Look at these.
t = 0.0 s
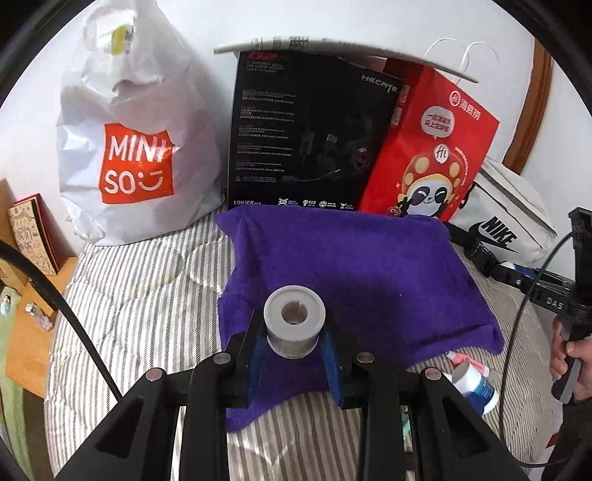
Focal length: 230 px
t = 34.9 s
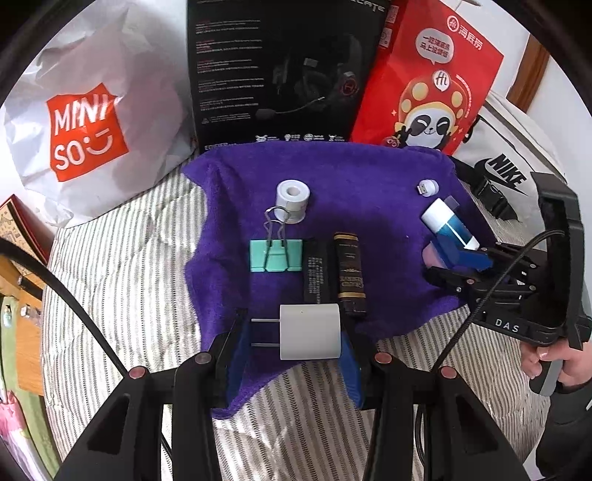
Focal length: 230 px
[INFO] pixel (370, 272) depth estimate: 20.0 centimetres
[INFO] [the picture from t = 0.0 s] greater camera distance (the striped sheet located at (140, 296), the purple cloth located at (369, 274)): the purple cloth
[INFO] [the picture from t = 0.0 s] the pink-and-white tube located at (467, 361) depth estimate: 18.7 centimetres
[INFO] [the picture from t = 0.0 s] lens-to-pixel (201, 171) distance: 23.8 centimetres
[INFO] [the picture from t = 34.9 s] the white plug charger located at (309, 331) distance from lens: 9.9 centimetres
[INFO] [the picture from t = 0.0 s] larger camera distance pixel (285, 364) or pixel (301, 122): pixel (301, 122)
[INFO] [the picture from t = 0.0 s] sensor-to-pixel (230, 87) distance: 20.8 centimetres
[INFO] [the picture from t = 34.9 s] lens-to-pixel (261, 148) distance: 22.3 centimetres
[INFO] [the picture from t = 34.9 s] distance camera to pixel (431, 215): 21.6 centimetres
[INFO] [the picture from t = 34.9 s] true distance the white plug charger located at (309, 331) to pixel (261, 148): 20.0 centimetres
